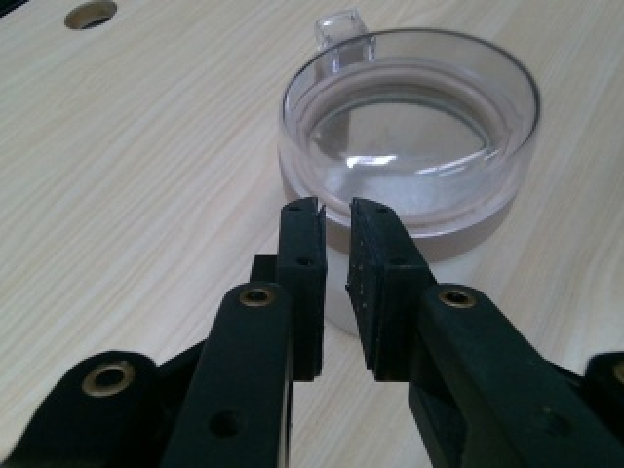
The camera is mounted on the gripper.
Which is nearer to us in this shot, point column 16, row 57 or point column 49, row 219?
=> Point column 49, row 219
Could you tell me how far apart point column 197, row 244 and point column 582, row 106 really are, in inches?
=> 9.8 inches
How far from the camera would you say point column 197, row 244 is, in inches?
=> 9.2 inches
For the log: distance between point column 16, row 57 and point column 49, row 219, in inches?
=> 7.8 inches
From this vantage point, how far off is point column 509, row 244, in inches?
=> 8.5 inches
